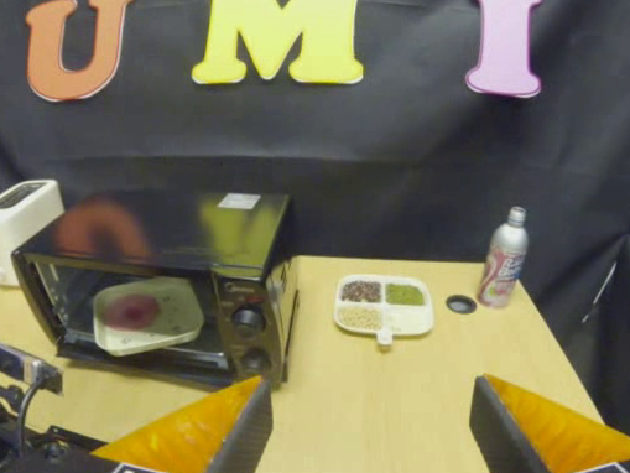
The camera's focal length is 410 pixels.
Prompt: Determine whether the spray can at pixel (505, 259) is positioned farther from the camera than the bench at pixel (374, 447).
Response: yes

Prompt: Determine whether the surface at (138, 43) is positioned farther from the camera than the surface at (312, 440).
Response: yes

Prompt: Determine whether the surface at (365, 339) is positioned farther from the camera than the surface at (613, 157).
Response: no

